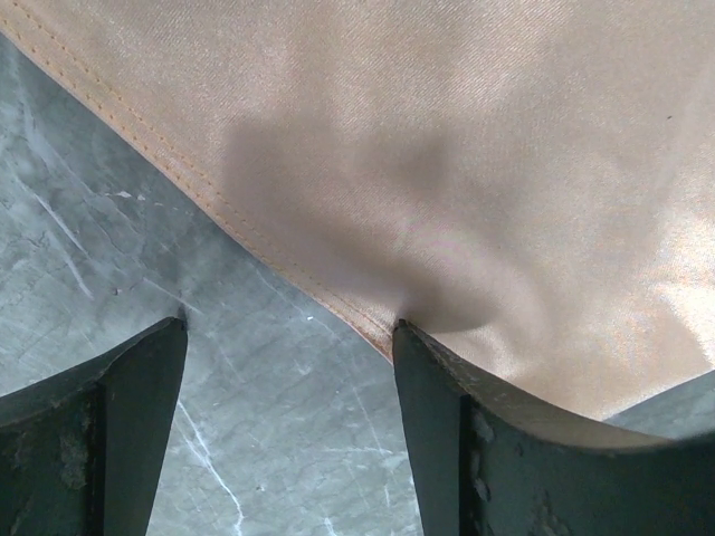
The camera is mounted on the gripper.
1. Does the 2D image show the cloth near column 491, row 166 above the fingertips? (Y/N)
Y
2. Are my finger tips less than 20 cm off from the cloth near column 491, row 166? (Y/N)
Y
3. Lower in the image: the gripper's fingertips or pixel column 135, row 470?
pixel column 135, row 470
